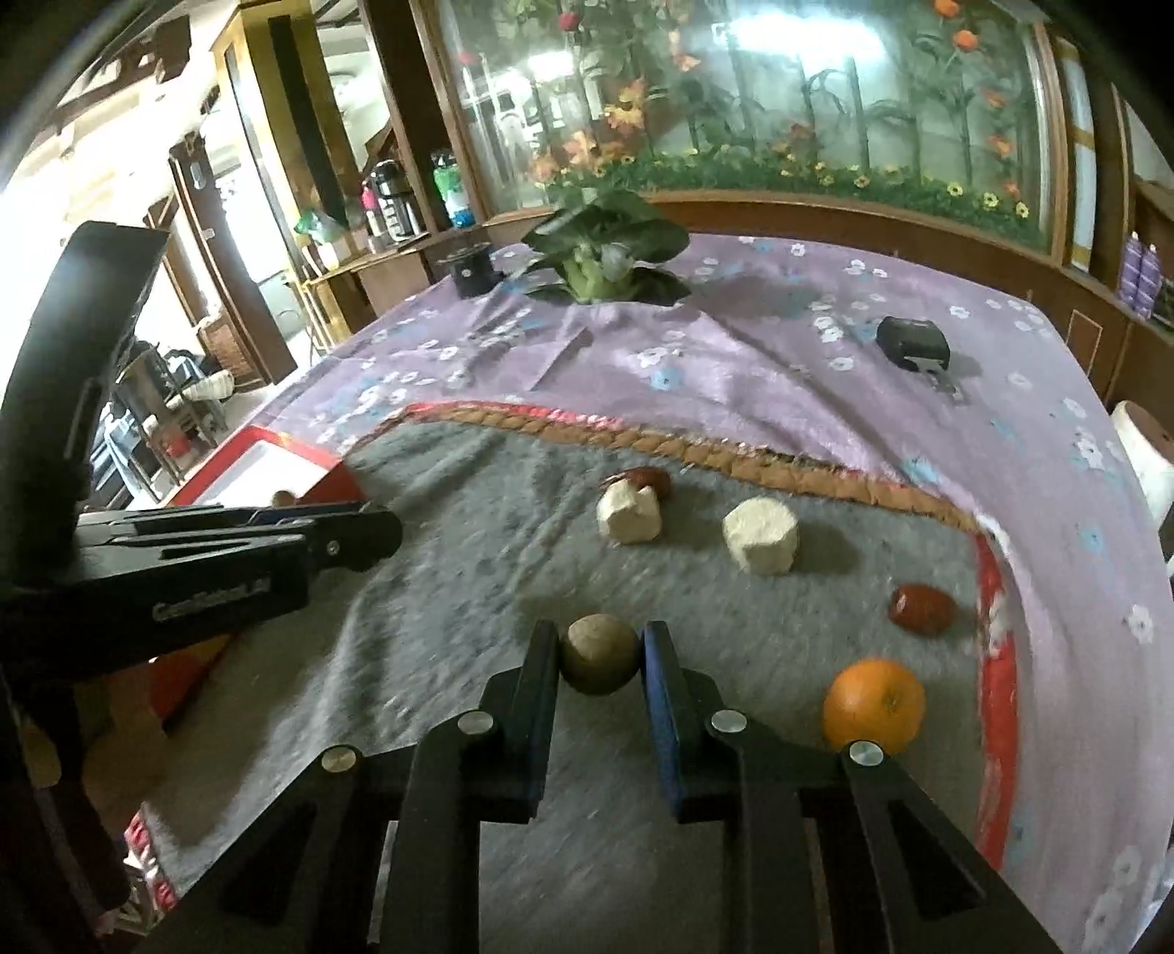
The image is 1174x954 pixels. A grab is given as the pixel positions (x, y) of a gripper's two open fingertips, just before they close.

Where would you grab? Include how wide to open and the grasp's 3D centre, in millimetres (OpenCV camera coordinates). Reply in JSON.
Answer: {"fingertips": [[579, 517], [691, 496]], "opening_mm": 49, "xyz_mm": [19, -6, 195]}

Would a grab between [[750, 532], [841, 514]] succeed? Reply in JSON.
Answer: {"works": false, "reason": "finger_hits_object"}

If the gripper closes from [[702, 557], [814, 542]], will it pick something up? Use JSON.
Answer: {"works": true}

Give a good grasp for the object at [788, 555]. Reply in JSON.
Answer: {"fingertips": [[698, 534], [822, 553]]}

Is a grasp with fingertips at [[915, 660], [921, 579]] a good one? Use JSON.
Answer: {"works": true}

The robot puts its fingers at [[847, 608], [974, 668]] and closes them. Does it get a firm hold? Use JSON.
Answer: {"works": false, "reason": "slips"}

